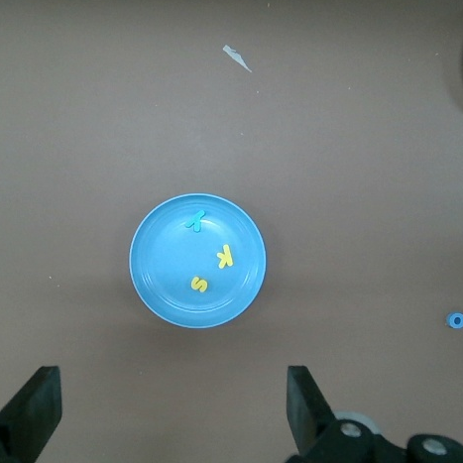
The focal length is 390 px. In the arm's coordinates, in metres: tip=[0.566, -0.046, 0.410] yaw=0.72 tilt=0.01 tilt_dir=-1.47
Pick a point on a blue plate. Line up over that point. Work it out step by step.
Blue plate: pixel (197, 249)
Spot straight below the gripper: (195, 243)
Offset right in the image ≈ 0.003 m
Offset up in the image ≈ -0.008 m
Image right, in the arm's axes = (cos(yaw), sin(yaw)) = (cos(0.72), sin(0.72)) = (0.752, 0.659)
Image up, in the arm's axes = (-sin(yaw), cos(yaw)) = (-0.659, 0.752)
Move = offset right × image right + offset up × image up = 0.003 × (0.752, 0.659) + (-0.008) × (-0.659, 0.752) = (0.008, -0.004) m
Target = tip + move = (0.566, -0.046) + (0.008, -0.004) = (0.574, -0.050) m
Distance to move = √(0.008² + (-0.004)²) = 0.009 m
Lined up before the move (within 0.02 m)? 0.009 < 0.02, so yes
